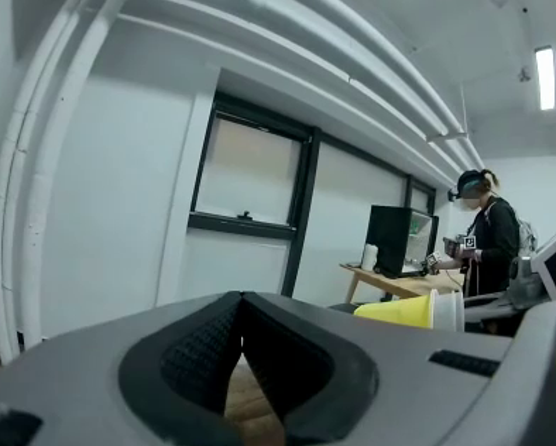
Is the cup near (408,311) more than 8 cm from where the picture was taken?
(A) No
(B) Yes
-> B
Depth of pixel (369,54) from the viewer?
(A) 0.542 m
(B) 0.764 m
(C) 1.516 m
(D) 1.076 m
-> D
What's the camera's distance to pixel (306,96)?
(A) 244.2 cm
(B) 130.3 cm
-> B
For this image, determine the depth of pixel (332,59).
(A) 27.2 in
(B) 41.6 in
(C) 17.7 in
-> B
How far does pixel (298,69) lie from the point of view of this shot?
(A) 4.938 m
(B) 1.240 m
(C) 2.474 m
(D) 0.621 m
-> B
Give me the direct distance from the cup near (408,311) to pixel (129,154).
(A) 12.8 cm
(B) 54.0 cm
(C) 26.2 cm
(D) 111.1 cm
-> D
